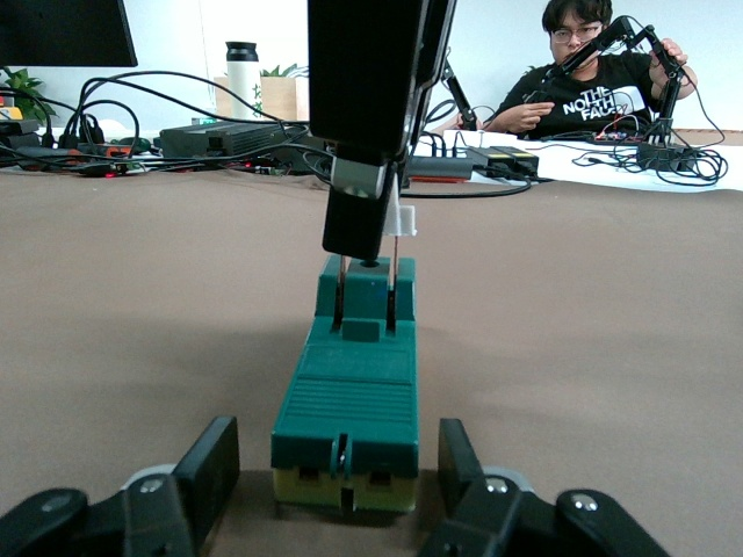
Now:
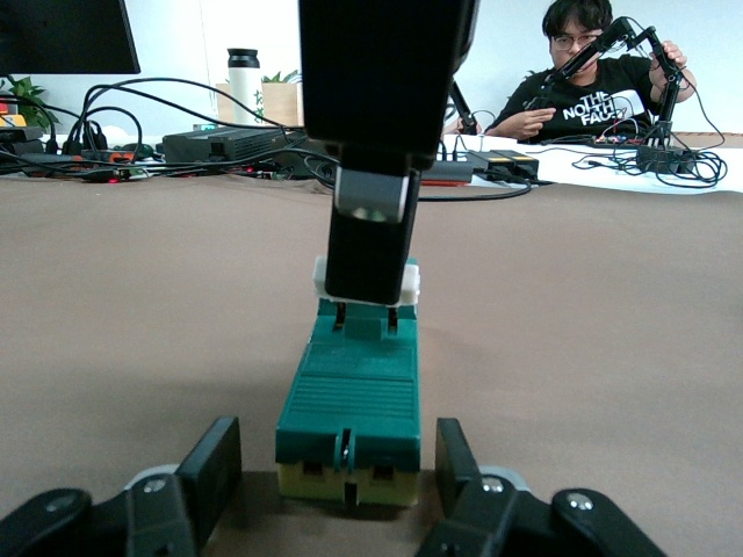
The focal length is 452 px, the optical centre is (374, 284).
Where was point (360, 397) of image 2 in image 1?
[357, 401]
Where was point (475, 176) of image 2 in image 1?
[475, 173]
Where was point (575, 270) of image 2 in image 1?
[575, 270]
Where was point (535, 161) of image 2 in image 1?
[535, 158]
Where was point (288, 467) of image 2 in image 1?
[284, 472]
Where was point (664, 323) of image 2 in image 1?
[665, 324]
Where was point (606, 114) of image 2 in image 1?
[606, 109]
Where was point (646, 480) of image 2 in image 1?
[646, 486]
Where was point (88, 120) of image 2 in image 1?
[85, 113]
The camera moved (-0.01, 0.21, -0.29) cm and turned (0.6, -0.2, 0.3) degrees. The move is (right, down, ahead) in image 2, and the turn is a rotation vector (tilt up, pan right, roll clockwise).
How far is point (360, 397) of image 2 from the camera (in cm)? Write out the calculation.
Match in image 1: (357, 401)
Lens distortion: small
Without the rotation = (357, 401) rotated by (-0.6, 0.2, -0.3) degrees = (359, 406)
Parallax in y = 406 - 397 = 9 px, too small to triangulate
Depth ≈ 14.6 cm
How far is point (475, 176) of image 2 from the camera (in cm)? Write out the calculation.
Match in image 1: (475, 173)
Lens distortion: small
Without the rotation = (475, 173) rotated by (-0.6, 0.2, -0.3) degrees = (476, 177)
Parallax in x = 476 - 475 = 1 px, too small to triangulate
Depth ≈ 69.4 cm
